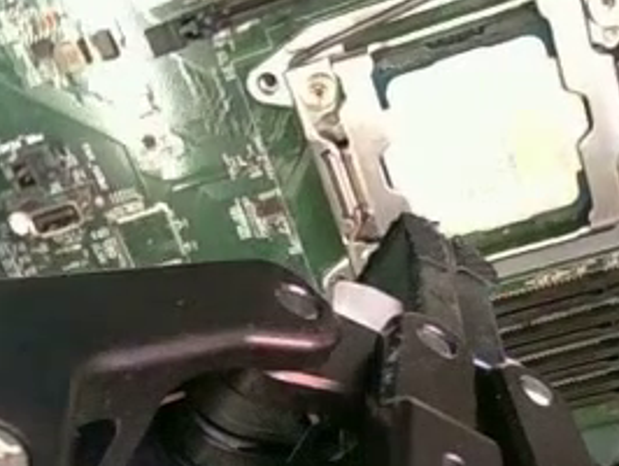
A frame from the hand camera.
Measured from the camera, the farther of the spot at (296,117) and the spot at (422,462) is the spot at (296,117).
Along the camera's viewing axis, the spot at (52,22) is 23.5 centimetres out.
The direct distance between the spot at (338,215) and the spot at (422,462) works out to 15.3 centimetres.
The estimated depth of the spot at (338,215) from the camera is 23.8 centimetres.
